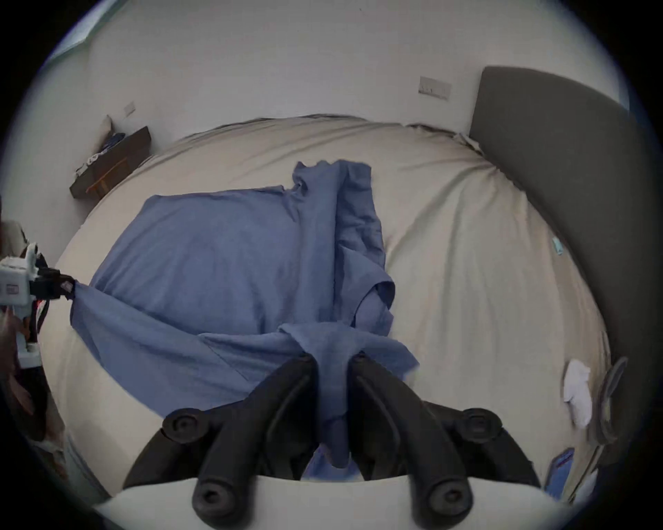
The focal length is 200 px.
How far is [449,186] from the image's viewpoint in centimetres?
38.4

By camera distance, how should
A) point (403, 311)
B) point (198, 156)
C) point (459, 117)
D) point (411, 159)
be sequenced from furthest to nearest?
point (459, 117) → point (198, 156) → point (411, 159) → point (403, 311)

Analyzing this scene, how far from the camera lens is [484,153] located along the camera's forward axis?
653mm

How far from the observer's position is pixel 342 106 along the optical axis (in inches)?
32.70

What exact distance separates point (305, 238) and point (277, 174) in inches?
9.99

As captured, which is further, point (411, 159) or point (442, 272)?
point (411, 159)

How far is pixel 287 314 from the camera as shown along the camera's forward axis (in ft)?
0.653

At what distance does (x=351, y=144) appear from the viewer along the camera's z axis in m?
0.545

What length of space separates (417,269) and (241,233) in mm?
261

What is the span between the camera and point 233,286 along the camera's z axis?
22.5cm

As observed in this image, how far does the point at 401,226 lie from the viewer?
29.1 cm

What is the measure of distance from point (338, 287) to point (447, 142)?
92.8cm

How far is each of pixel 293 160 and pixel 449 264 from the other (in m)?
0.435

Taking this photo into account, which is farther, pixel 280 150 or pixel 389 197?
pixel 280 150

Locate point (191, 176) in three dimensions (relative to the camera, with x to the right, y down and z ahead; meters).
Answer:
(-0.429, -0.274, 0.462)

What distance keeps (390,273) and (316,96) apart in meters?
1.085

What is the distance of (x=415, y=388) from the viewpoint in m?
0.151

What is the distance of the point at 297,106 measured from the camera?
0.848m

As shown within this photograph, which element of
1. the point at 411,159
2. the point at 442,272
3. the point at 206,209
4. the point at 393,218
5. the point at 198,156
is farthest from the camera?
the point at 198,156

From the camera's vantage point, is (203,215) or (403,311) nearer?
(403,311)

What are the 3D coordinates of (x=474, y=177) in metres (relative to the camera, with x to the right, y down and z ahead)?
(0.425, -0.261, 0.442)

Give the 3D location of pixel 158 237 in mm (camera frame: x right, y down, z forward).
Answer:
(-344, -55, 290)

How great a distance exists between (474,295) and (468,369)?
100 mm
